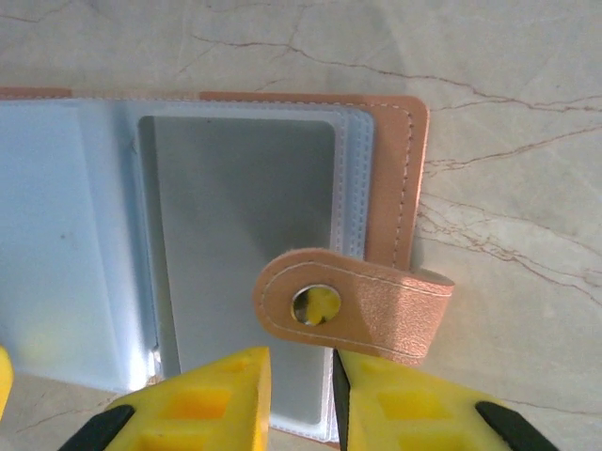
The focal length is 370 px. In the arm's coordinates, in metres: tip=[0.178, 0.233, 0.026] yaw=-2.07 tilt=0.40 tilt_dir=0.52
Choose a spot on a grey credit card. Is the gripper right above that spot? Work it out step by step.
Grey credit card: at (240, 216)
Going straight down, the gripper lands at: (316, 342)
Error right in the image ≈ -0.021 m
Error up in the image ≈ 0.036 m
Image right, in the arm's axes = (cos(yaw), sin(yaw)) = (cos(-2.07), sin(-2.07)) = (-0.479, -0.878)
Image up, in the arm's axes = (-sin(yaw), cos(yaw)) = (0.878, -0.479)
Move = error right · image right + error up · image up = -0.021 · (-0.479, -0.878) + 0.036 · (0.878, -0.479) = (0.042, 0.001) m
Goal = tip + move = (0.178, 0.233) + (0.042, 0.001) = (0.220, 0.234) m
Distance to move = √(0.042² + 0.001²) = 0.042 m
Lined up (within 0.02 m)? 0.042 ≥ 0.02, so no
